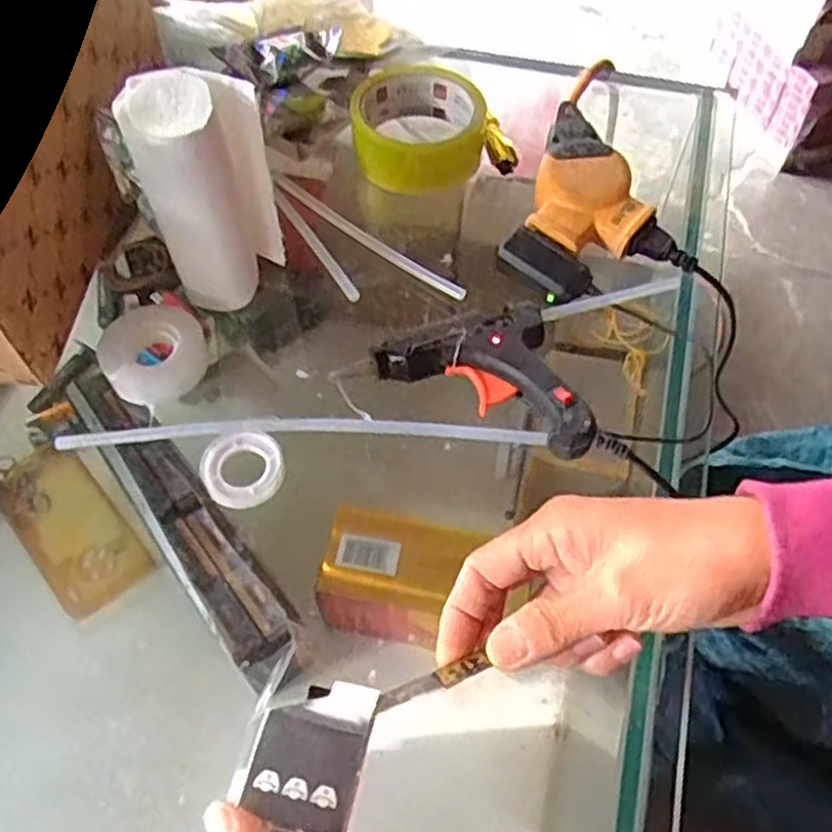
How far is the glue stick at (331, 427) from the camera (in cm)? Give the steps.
Opposite edges: (55, 437), (548, 433)
True span ≈ 26.7 cm
Apparent span = √((548 - 55)² + (437 - 433)²) = 493 px
Focal length ≈ 780 px
Distance from the camera = focal length · true span / apparent span = 780 · 26.7 / 493 = 42.2 cm
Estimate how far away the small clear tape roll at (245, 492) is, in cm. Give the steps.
Opposite edges: (198, 470), (285, 470)
True span ≈ 4.5 cm
Apparent span = 285 - 198 = 87 px
Distance from the camera = focal length · true span / apparent span = 780 · 4.5 / 87 = 40.3 cm
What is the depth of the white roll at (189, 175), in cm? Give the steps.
Opposite edges: (158, 70), (245, 307)
True span ≈ 13.9 cm
Apparent span = √((245 - 158)² + (307 - 70)²) = 252 px
Distance from the camera = focal length · true span / apparent span = 780 · 13.9 / 252 = 43.0 cm
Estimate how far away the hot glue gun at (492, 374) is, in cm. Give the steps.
Opposite edges: (377, 345), (594, 441)
True span ≈ 13.0 cm
Apparent span = √((594 - 377)² + (441 - 345)²) = 237 px
Distance from the camera = focal length · true span / apparent span = 780 · 13.0 / 237 = 42.8 cm
